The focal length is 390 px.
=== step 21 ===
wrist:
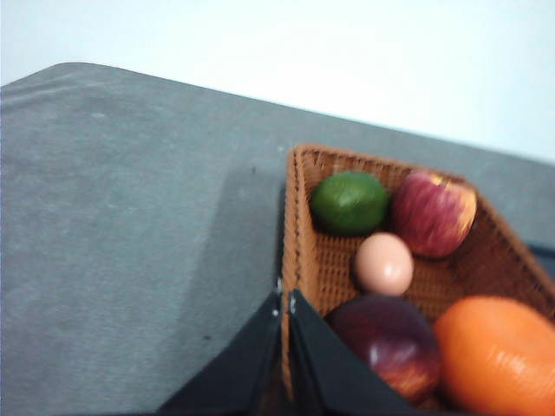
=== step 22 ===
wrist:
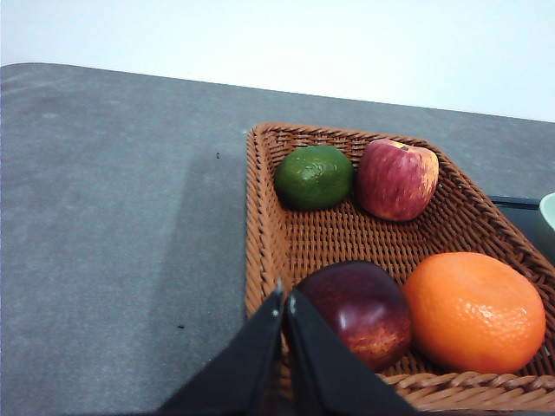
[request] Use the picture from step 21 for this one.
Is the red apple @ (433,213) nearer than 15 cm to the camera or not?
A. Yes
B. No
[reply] B.
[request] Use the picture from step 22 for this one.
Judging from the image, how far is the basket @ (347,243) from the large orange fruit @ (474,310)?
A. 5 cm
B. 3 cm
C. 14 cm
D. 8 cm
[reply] C.
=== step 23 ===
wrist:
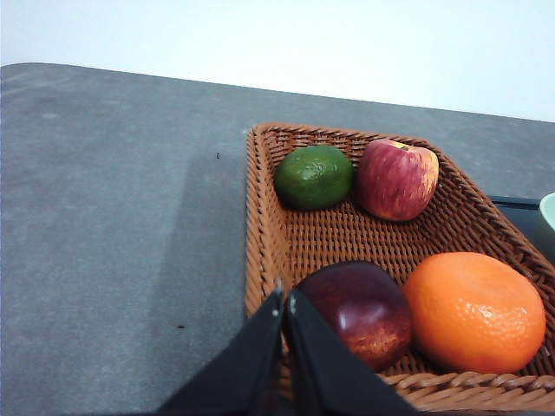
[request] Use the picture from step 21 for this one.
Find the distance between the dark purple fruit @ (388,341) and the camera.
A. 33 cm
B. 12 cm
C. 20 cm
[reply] C.
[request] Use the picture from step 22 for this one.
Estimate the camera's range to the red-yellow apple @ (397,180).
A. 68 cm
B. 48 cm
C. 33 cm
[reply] C.
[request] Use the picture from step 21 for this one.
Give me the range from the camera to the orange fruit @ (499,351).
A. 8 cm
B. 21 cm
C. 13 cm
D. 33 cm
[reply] B.
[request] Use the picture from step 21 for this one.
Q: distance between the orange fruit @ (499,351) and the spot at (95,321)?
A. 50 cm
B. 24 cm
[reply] B.
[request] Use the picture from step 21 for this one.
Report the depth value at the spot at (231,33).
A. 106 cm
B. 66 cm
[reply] B.
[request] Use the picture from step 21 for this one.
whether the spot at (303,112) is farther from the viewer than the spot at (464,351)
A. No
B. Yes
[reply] B.
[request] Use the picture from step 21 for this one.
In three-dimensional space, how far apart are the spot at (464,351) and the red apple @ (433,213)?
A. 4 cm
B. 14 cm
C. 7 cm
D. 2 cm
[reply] B.
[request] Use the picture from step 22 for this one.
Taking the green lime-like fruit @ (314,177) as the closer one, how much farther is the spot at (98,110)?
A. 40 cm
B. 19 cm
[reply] B.
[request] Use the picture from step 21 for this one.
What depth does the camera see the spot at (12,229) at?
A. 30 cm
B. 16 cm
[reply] A.
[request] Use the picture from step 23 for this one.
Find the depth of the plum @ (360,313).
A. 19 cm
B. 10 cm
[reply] A.
